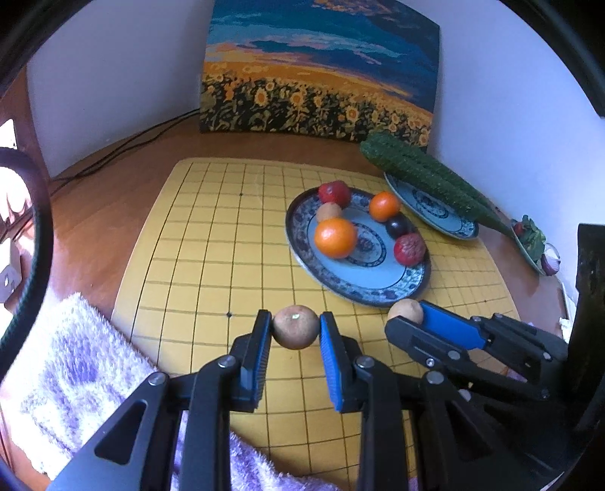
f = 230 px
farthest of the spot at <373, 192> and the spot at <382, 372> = spot at <373, 192>
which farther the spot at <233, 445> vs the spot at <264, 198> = spot at <264, 198>
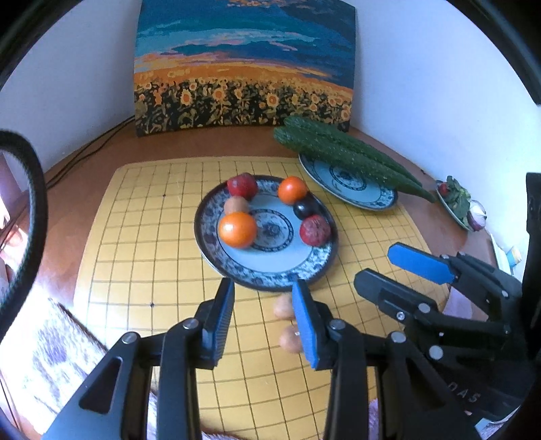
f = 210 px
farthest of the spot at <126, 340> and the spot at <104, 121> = spot at <104, 121>
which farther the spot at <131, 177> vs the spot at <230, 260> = spot at <131, 177>
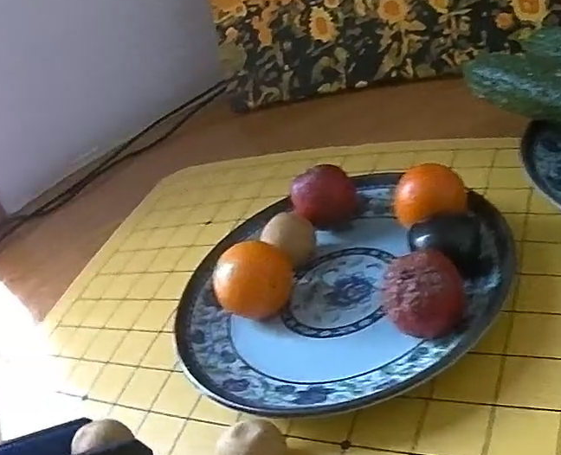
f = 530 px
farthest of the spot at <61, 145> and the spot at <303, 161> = spot at <61, 145>
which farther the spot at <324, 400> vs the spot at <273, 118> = spot at <273, 118>
